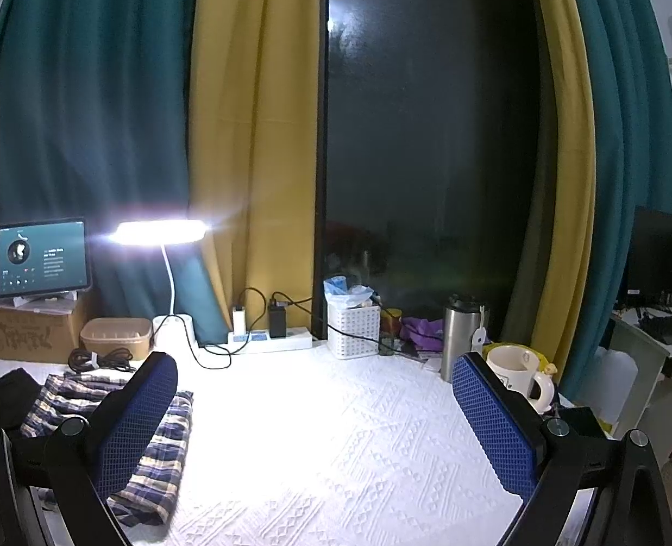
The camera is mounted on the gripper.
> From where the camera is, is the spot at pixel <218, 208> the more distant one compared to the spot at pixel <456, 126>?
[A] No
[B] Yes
[A]
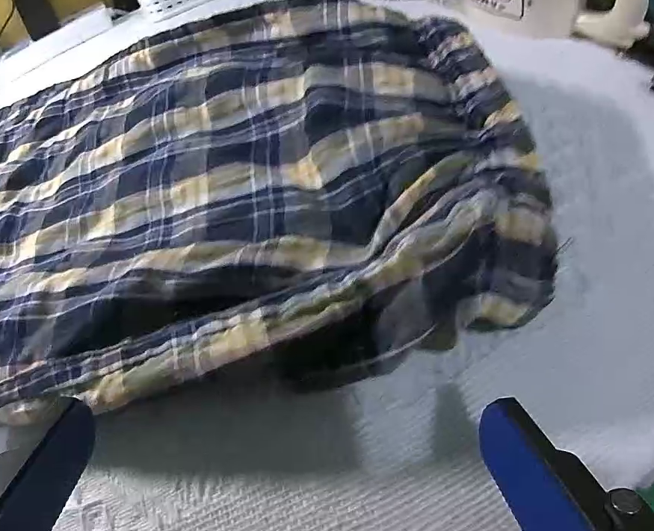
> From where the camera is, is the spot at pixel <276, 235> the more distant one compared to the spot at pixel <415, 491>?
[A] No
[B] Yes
[B]
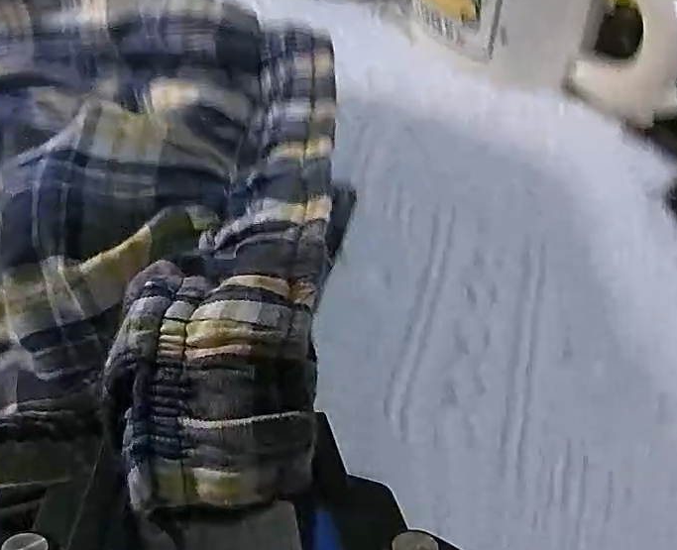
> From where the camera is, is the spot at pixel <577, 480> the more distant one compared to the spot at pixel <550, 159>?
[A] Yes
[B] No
[B]
